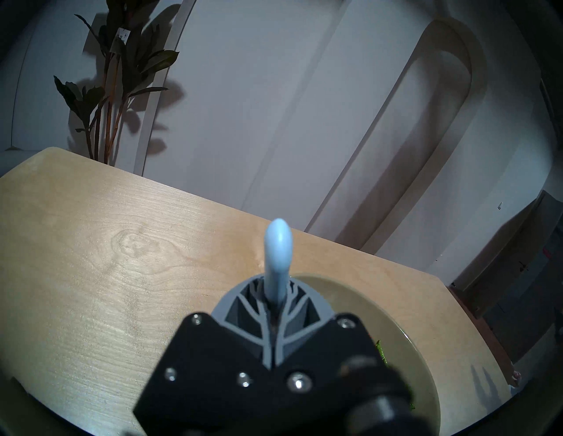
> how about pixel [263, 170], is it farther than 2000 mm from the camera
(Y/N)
N
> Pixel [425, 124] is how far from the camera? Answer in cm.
Estimated at 156.7 cm.
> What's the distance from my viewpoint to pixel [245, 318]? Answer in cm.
Close to 8.9 cm.
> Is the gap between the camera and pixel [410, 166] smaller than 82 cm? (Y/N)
N
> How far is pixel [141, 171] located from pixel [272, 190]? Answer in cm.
It comes to 93.1 cm.
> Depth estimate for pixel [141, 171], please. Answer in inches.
55.9 in or so.
